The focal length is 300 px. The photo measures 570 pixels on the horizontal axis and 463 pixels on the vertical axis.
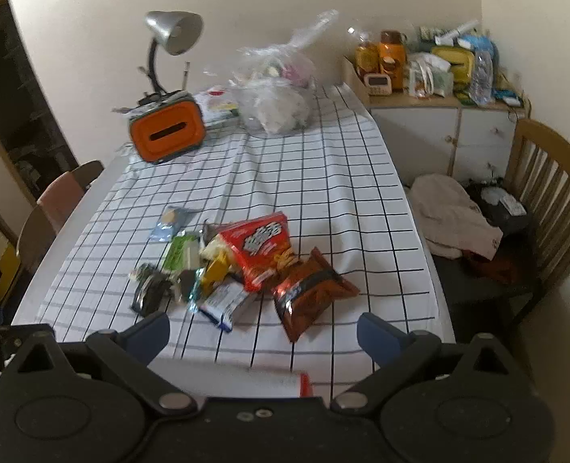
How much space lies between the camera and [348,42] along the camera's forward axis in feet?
2.892

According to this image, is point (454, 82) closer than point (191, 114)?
No

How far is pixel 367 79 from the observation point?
2.526ft

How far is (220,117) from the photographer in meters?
0.867

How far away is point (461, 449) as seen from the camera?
0.036 meters

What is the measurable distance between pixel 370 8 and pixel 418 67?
1.075 ft

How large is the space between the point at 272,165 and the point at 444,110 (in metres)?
0.552

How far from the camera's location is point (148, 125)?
655mm

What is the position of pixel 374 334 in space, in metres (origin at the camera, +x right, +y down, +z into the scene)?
(0.036, 0.040, 0.109)

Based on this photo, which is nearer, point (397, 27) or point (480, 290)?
point (480, 290)

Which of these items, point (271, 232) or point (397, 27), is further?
point (397, 27)

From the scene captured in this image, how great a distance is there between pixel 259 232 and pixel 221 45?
85.3 centimetres

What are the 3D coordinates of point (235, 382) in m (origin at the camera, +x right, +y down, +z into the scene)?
(-0.041, 0.128, 0.229)

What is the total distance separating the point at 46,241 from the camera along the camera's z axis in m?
0.692

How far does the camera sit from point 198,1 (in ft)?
2.560

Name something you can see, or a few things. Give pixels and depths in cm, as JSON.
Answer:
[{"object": "dark red bag", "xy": [307, 288], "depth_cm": 33.6}, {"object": "bright red chip bag", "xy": [263, 248], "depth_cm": 39.6}]

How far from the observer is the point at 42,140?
239.2 centimetres

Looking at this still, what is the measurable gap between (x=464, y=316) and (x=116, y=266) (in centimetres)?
83.0
